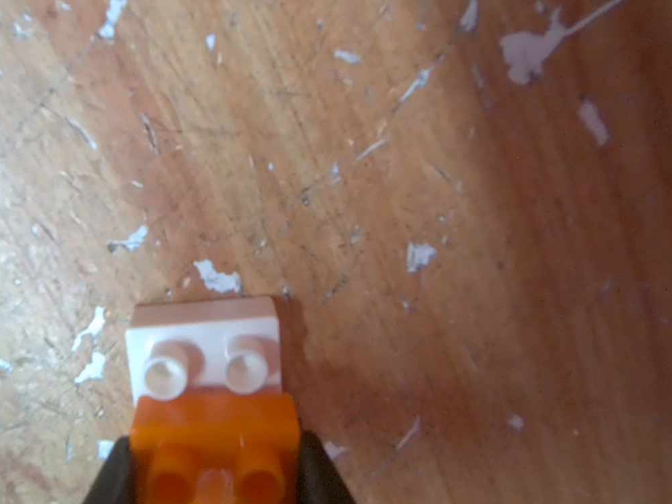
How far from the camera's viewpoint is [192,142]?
0.088 m

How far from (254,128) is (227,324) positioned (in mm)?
38

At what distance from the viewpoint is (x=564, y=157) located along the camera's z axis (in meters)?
0.112

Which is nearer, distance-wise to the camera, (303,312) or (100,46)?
(100,46)

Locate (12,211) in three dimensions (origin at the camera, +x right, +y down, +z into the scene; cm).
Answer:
(-6.7, -0.7, 8.1)

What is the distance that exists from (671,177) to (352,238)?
0.233ft

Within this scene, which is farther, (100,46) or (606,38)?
(606,38)

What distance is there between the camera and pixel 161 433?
0.267 feet

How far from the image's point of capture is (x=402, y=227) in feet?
0.352

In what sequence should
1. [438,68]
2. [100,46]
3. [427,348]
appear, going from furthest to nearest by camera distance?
[427,348], [438,68], [100,46]

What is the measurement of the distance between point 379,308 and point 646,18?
0.076m

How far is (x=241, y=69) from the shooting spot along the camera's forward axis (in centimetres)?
8.6

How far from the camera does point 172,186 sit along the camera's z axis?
0.090m

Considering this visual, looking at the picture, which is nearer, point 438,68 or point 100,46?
point 100,46

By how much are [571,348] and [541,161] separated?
0.045 metres

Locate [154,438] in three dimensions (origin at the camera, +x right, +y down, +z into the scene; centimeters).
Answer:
(-3.4, 3.2, 8.1)

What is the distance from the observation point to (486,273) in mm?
117

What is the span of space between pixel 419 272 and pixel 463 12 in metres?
0.052

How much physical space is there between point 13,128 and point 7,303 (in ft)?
0.120

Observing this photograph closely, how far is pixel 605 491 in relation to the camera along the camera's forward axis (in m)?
0.149

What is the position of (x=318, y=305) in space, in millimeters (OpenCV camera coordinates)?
(-5, 11, 108)

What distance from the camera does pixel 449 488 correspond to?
136mm

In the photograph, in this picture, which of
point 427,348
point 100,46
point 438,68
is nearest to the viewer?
point 100,46
